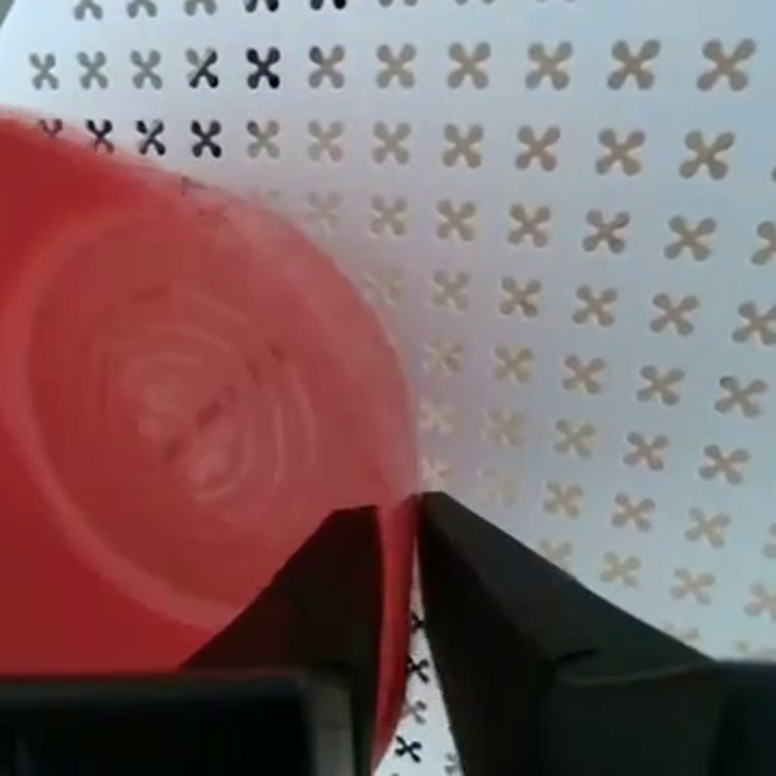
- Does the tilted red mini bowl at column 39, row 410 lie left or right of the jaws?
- Left.
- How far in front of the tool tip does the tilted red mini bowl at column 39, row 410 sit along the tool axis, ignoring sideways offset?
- 4.1 centimeters ahead.
